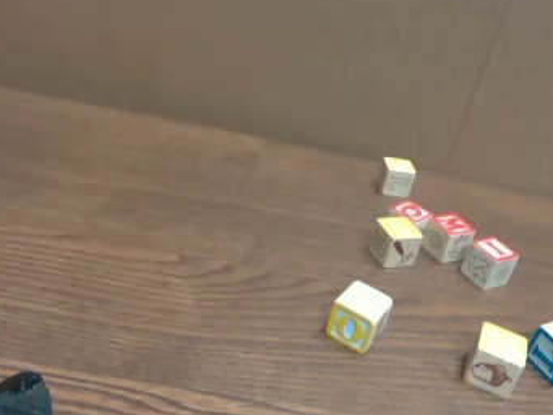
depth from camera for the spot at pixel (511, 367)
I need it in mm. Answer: 309 millimetres.
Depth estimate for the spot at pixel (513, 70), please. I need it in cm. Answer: 54.8 centimetres.
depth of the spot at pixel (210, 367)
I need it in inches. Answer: 12.2 inches.
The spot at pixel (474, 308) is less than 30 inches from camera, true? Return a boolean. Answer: True
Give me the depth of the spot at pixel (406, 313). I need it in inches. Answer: 15.0 inches.
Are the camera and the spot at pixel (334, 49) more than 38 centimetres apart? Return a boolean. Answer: True
